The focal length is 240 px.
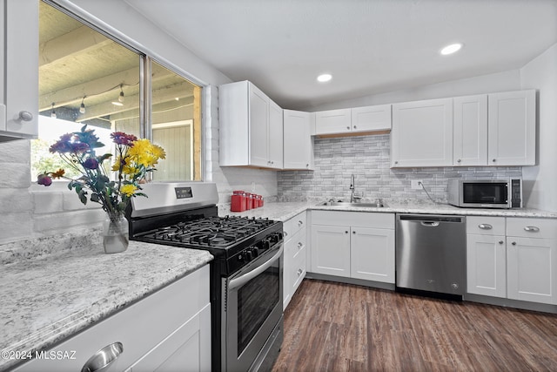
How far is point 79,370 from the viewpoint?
0.55 meters

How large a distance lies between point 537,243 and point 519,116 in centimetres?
129

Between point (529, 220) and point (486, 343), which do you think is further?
point (529, 220)

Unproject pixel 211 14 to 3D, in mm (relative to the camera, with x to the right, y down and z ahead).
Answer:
(-466, -1185, 1628)

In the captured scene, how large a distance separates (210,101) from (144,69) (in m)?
0.63

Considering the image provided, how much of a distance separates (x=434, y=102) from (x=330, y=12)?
1.79 meters

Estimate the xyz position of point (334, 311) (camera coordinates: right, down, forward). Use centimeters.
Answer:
(52, 116, 218)

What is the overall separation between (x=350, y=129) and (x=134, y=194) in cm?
267

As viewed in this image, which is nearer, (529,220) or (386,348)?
(386,348)

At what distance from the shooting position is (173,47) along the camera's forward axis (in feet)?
6.15

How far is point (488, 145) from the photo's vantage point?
8.34 feet

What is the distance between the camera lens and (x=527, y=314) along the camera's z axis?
6.97 ft

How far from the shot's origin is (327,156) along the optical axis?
3.48 m

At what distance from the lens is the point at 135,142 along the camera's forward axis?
3.50 ft

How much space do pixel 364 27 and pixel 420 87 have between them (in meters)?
1.67

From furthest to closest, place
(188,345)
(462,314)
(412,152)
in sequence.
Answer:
1. (412,152)
2. (462,314)
3. (188,345)

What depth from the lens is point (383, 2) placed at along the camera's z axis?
158cm

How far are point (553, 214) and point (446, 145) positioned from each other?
107 cm

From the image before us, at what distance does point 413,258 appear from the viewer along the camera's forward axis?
96.3 inches

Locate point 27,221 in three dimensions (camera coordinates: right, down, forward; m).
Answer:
(-1.09, 0.15, 1.02)

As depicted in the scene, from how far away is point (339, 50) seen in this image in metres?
2.14

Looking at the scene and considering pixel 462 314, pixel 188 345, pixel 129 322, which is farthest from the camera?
pixel 462 314

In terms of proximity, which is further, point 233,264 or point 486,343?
point 486,343
